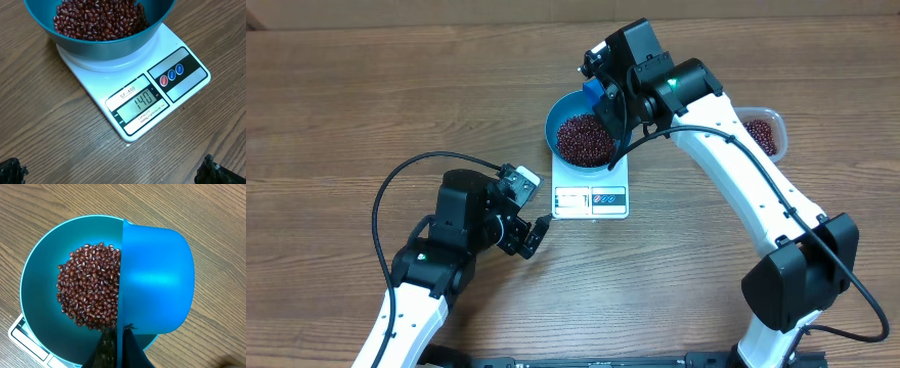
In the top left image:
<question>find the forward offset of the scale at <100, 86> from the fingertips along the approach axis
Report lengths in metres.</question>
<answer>0.157 meters forward.</answer>
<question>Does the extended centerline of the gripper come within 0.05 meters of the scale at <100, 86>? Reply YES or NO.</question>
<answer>YES</answer>
